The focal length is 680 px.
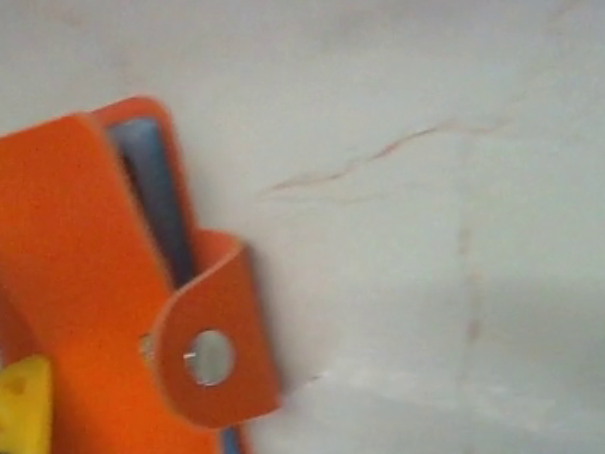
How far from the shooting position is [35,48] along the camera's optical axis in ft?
0.505

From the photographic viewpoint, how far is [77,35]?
0.147m

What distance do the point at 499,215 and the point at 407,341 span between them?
2.9 cm

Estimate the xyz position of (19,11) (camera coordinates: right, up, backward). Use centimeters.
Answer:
(-6.7, 5.1, -15.4)

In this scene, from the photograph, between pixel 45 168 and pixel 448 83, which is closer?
pixel 448 83

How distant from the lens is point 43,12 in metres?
0.150

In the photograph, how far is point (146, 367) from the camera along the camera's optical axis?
0.140 metres

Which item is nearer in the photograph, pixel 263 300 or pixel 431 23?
pixel 431 23

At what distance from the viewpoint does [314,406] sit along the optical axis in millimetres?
138

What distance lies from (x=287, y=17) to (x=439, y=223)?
0.149 ft

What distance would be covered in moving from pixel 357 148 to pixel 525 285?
3.6 cm

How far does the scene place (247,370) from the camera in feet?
0.425

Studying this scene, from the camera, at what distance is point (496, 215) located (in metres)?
0.113

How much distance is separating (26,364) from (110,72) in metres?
0.069

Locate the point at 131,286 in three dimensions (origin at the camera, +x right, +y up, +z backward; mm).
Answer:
(-35, -12, -136)

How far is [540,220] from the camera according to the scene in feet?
0.362

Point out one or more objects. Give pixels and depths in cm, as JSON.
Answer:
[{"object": "card holder", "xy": [57, 273], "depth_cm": 14.6}, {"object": "blue credit card", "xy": [167, 203], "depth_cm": 13.9}]
